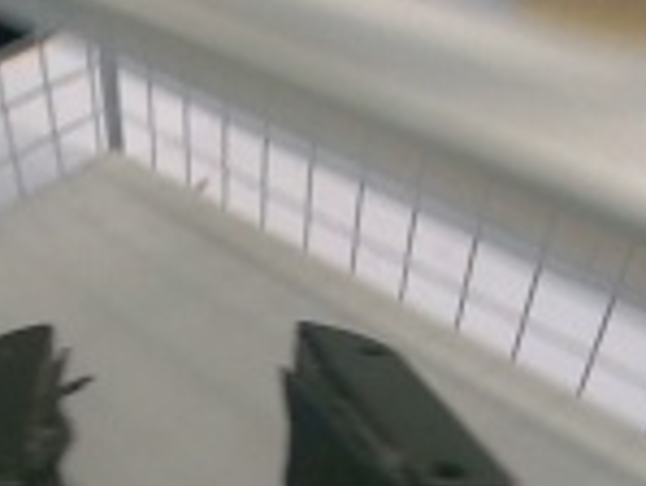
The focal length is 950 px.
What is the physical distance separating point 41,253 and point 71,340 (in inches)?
2.46

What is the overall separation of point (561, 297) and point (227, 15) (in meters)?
0.27

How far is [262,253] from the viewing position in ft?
1.38

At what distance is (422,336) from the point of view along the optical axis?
38.5 cm

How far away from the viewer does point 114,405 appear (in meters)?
0.35

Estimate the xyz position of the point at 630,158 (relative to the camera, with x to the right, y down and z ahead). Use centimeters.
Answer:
(3.9, -1.1, 14.1)

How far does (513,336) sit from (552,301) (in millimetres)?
28

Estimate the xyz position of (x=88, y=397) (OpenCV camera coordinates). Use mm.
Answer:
(-89, 58, 349)

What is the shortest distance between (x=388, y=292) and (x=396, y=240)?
0.04 meters

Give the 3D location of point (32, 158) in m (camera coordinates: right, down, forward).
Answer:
(-0.153, -0.046, 0.487)

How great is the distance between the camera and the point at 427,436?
8.4 cm

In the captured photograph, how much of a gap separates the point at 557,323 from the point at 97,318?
0.601 feet

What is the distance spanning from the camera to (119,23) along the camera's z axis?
0.600 feet

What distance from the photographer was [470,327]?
0.40 meters

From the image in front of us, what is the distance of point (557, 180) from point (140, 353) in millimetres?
259

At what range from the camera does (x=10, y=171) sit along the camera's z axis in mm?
478

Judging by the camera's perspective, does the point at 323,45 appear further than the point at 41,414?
Yes

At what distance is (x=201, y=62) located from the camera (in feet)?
0.56

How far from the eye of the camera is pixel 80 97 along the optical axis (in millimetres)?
534
